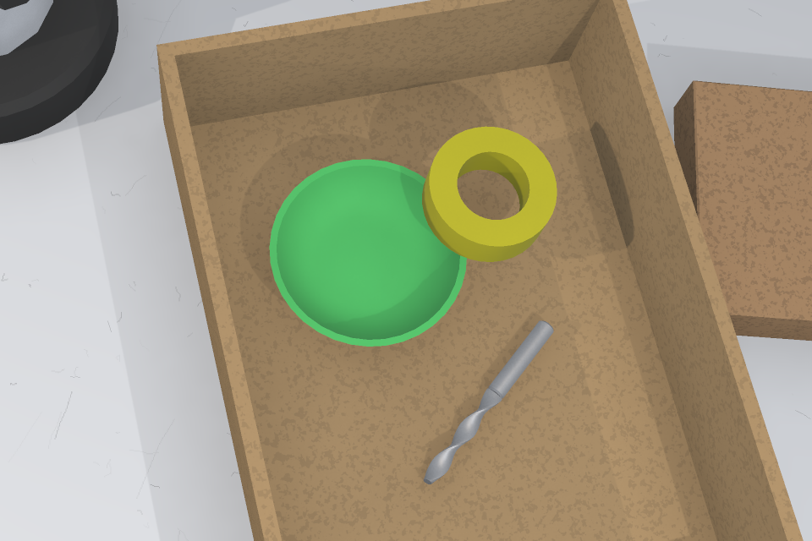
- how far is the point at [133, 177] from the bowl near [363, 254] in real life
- Roughly 0.109 m.
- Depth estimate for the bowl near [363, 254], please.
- The depth is 0.626 m.
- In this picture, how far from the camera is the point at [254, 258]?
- Roughly 0.623 m.
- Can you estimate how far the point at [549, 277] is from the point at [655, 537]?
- I'd say 0.123 m.
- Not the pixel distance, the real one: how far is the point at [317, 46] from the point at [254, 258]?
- Best guess: 0.099 m.
